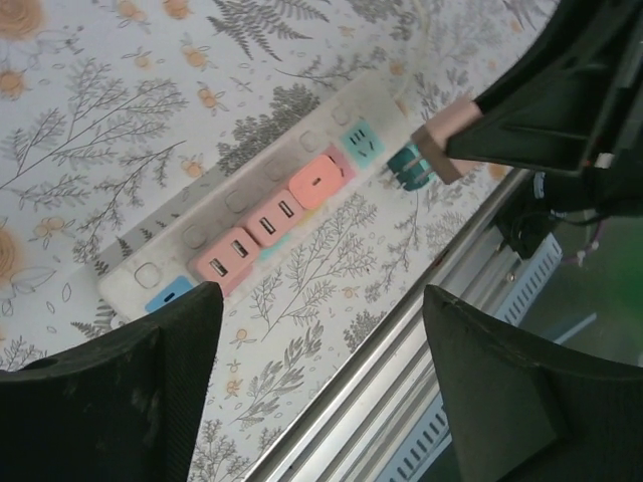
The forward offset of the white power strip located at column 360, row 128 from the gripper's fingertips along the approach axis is 22.8 centimetres.
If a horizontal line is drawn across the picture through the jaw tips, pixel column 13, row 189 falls above it.
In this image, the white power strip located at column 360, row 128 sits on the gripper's right.
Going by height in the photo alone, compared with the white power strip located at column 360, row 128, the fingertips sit lower.
